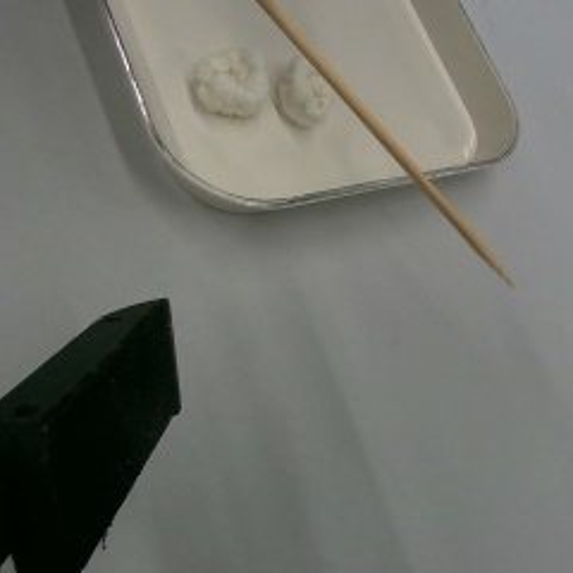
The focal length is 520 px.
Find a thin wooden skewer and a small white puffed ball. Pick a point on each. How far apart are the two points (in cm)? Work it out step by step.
Thin wooden skewer: pixel (309, 51), depth ≈ 17.6 cm
Small white puffed ball: pixel (232, 77), depth ≈ 16.5 cm
Difference in the image plane ≈ 2.7 cm
Depth difference = 17.6 − 16.5 = 1.1 cm
Straight-line distance = √(difference in the image plane² + depth difference²) = √(2.7² + 1.1²) = 2.9 cm
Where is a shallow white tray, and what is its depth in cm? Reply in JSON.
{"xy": [256, 163], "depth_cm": 16.9}
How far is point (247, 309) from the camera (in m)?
0.15
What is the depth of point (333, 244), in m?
0.17
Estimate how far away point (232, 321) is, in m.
0.15
